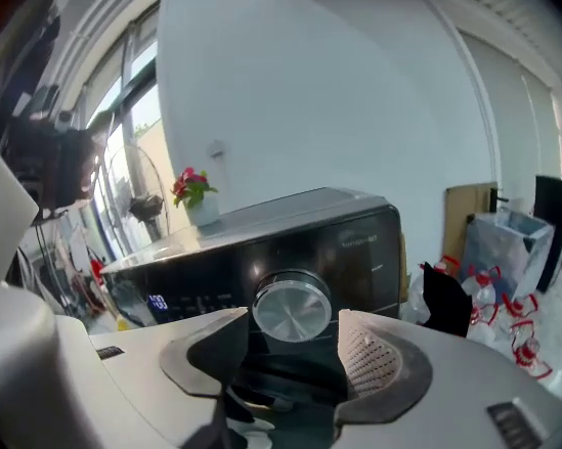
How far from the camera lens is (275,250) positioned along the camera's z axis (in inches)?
4.86

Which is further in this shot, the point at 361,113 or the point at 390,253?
the point at 361,113

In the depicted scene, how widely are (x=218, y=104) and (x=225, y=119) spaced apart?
0.116m

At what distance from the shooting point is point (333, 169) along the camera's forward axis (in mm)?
789

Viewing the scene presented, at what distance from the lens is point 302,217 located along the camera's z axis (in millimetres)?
145

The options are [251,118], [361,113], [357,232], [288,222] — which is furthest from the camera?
[251,118]

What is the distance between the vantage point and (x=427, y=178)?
68.8cm

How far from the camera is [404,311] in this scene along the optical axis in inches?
28.41

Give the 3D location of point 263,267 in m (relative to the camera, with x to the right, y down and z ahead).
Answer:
(-0.015, 0.036, 0.127)

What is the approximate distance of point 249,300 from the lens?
0.134 meters

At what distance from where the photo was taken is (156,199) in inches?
34.25

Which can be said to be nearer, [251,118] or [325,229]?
[325,229]

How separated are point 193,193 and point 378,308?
1.353ft

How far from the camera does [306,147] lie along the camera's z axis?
2.571ft

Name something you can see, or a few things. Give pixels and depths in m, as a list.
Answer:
- blue display [158,304]: 0.163 m

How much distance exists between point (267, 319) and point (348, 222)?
10.3 centimetres

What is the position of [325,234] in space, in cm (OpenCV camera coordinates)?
(3.4, 0.8, 11.6)

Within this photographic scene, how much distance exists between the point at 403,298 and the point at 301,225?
1.181m
